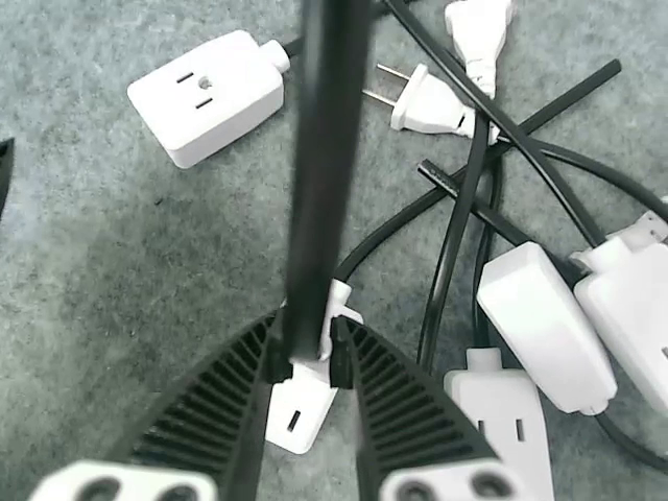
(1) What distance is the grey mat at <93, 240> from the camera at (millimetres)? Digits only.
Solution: 179
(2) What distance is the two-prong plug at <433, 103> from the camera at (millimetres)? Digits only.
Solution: 170
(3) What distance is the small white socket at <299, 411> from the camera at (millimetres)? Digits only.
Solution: 153
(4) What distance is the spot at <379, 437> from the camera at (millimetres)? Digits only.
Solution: 88
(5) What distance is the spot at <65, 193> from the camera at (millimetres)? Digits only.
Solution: 182
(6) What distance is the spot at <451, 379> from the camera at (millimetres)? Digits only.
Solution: 155
